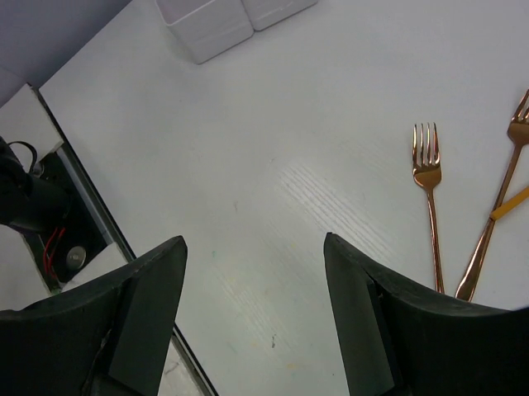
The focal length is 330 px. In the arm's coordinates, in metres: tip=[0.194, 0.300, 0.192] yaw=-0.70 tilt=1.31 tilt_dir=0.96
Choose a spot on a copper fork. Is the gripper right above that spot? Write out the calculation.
Copper fork: at (426, 169)
Going straight down, the gripper lands at: (319, 294)
Offset right in the image ≈ 0.108 m
Offset up in the image ≈ 0.105 m
Image right, in the arm's axes = (cos(yaw), sin(yaw)) = (cos(-0.70), sin(-0.70)) = (0.765, -0.644)
Image up, in the arm's axes = (-sin(yaw), cos(yaw)) = (0.644, 0.765)
Move = offset right × image right + offset up × image up = 0.108 × (0.765, -0.644) + 0.105 × (0.644, 0.765) = (0.150, 0.011) m
Goal = tip + move = (0.194, 0.300) + (0.150, 0.011) = (0.344, 0.311) m
Distance to move = √(0.150² + 0.011²) = 0.150 m
Lined up (within 0.02 m)? 0.150 ≥ 0.02, so no
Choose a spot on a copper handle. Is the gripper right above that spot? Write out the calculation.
Copper handle: at (469, 282)
Going straight down, the gripper lands at: (319, 294)
Offset right in the image ≈ 0.121 m
Offset up in the image ≈ 0.002 m
Image right, in the arm's axes = (cos(yaw), sin(yaw)) = (cos(-0.70), sin(-0.70)) = (0.765, -0.644)
Image up, in the arm's axes = (-sin(yaw), cos(yaw)) = (0.644, 0.765)
Move = offset right × image right + offset up × image up = 0.121 × (0.765, -0.644) + 0.002 × (0.644, 0.765) = (0.094, -0.076) m
Goal = tip + move = (0.194, 0.300) + (0.094, -0.076) = (0.288, 0.224) m
Distance to move = √(0.094² + (-0.076)²) = 0.121 m
Lined up (within 0.02 m)? 0.121 ≥ 0.02, so no
